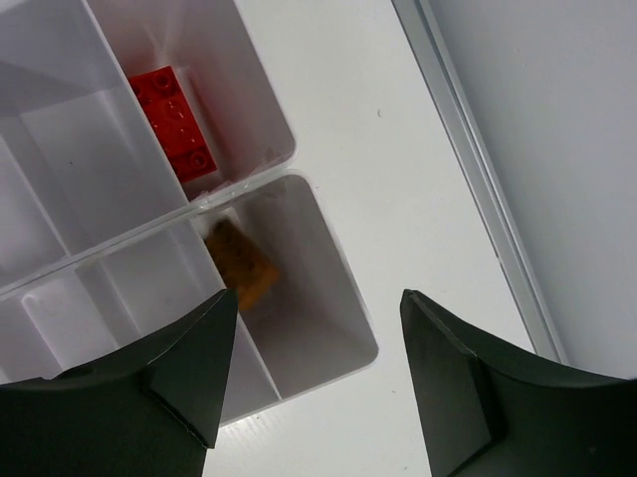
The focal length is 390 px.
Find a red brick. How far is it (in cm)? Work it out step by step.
Location: (174, 129)
Edge pixels: (149, 71), (197, 177)
Apparent size = √((197 - 149)² + (177 - 71)²) = 116 px
Real size ≈ 6.3 cm
Distance from the camera = focal length · real size / apparent size = 390 · 6.3 / 116 = 21.2 cm
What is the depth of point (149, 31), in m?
0.200
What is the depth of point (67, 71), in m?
0.199
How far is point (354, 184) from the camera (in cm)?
32.5
